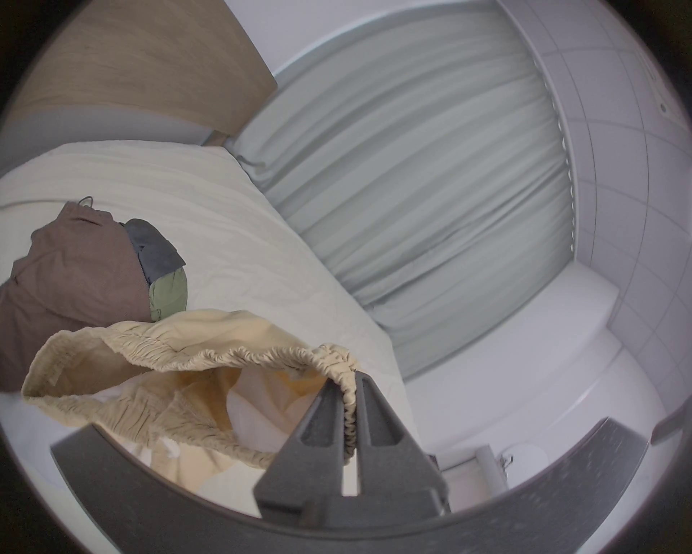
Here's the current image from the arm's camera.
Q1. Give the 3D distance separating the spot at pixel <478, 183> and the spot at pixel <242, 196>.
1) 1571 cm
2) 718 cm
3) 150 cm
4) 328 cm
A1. 3

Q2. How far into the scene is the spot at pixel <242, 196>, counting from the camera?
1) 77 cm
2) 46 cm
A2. 1

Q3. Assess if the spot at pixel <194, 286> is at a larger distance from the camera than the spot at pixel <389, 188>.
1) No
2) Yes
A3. 1

